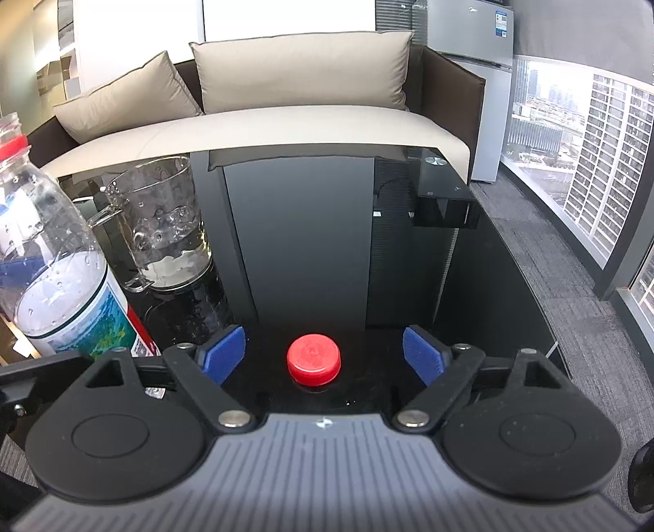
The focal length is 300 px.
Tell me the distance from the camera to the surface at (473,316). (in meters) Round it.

0.22m

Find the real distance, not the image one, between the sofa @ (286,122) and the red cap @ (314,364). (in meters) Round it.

0.89m

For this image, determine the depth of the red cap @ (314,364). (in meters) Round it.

0.18m

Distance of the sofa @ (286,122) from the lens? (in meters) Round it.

0.90m

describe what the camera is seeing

A gripper with two blue-padded jaws is over a glossy black table holding a bottle cap, a glass mug and a plastic bottle, with a sofa, a fridge and a window behind.

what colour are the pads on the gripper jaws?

Blue

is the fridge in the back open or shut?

The fridge is shut.

